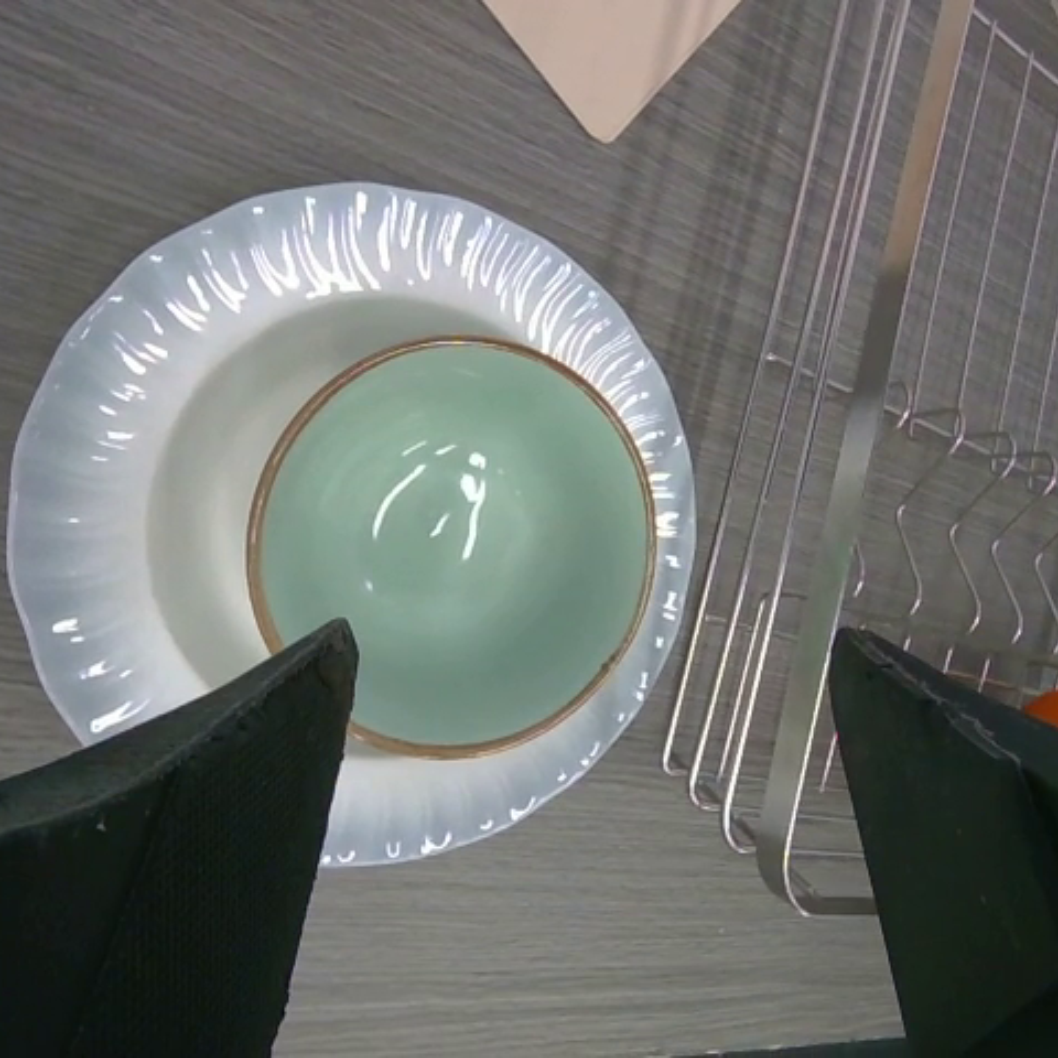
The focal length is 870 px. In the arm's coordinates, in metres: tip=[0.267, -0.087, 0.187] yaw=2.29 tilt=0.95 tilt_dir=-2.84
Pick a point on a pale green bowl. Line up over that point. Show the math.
Pale green bowl: pixel (455, 541)
Spot straight below the gripper: (379, 574)
Gap right in the image: about 0.026 m
Gap up in the image: about 0.009 m
Image right, in the arm's axes = (cos(yaw), sin(yaw)) = (cos(2.29), sin(2.29)) = (-0.659, 0.752)
Image up, in the arm's axes = (-sin(yaw), cos(yaw)) = (-0.752, -0.659)
Move = gap right * image right + gap up * image up = 0.026 * (-0.659, 0.752) + 0.009 * (-0.752, -0.659) = (-0.024, 0.014) m
Target = tip + move = (0.267, -0.087) + (-0.024, 0.014) = (0.243, -0.073) m
Distance to move = sqrt((-0.024)^2 + 0.014^2) = 0.028 m
Already lined up (within 0.02 m)? 0.028 >= 0.02, so no
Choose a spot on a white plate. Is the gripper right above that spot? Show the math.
White plate: pixel (113, 441)
Spot straight below the gripper: (379, 574)
Gap right in the image: about -0.073 m
Gap up in the image: about 0.038 m
Image right, in the arm's axes = (cos(yaw), sin(yaw)) = (cos(2.29), sin(2.29)) = (-0.659, 0.752)
Image up, in the arm's axes = (-sin(yaw), cos(yaw)) = (-0.752, -0.659)
Move = gap right * image right + gap up * image up = -0.073 * (-0.659, 0.752) + 0.038 * (-0.752, -0.659) = (0.020, -0.080) m
Target = tip + move = (0.267, -0.087) + (0.020, -0.080) = (0.287, -0.167) m
Distance to move = sqrt(0.020^2 + (-0.080)^2) = 0.082 m
Lined up (within 0.02 m)? 0.082 >= 0.02, so no
